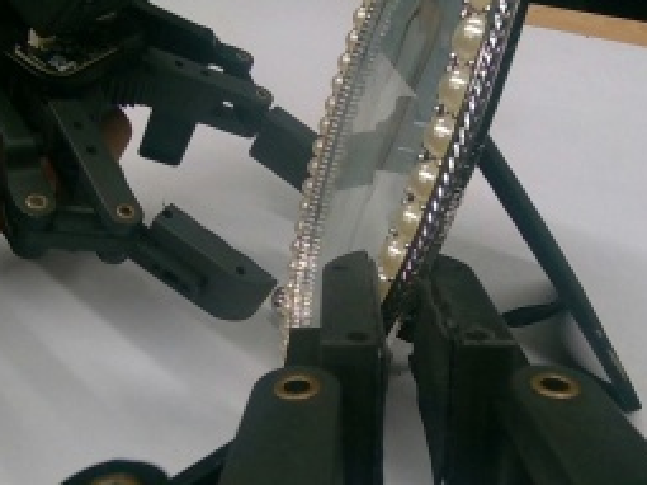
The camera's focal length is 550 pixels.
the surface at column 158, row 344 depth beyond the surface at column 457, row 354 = 0.150 m.
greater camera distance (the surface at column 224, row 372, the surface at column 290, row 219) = The surface at column 290, row 219.
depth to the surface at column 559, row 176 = 0.280 m.
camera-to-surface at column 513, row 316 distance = 0.213 m.
